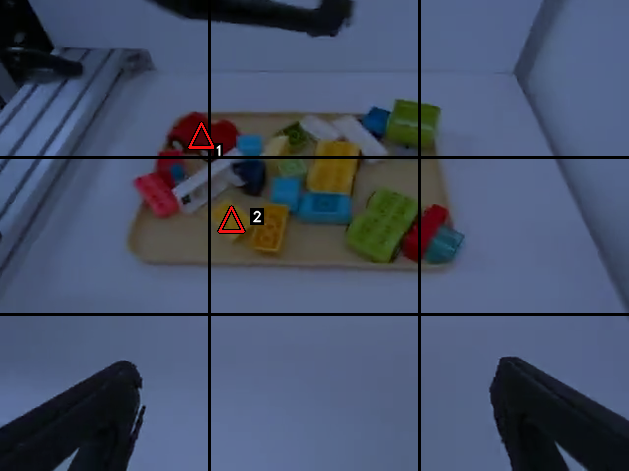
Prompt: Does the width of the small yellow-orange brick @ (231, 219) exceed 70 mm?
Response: No.

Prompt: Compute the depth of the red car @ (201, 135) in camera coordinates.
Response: About 523 mm.

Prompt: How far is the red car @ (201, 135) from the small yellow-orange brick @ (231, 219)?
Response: About 152 mm.

